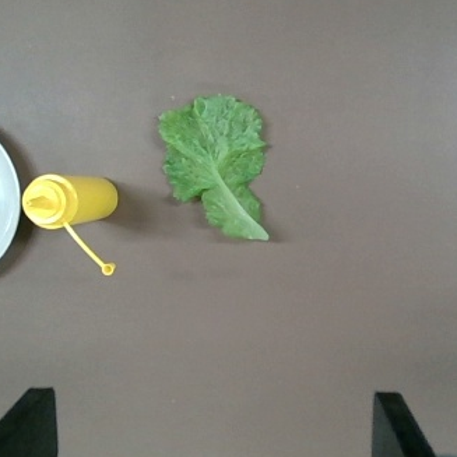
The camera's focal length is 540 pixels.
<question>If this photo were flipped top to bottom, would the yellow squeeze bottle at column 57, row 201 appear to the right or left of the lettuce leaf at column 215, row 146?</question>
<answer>left</answer>
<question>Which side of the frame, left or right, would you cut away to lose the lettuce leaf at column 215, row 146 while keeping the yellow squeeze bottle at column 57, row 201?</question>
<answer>right</answer>
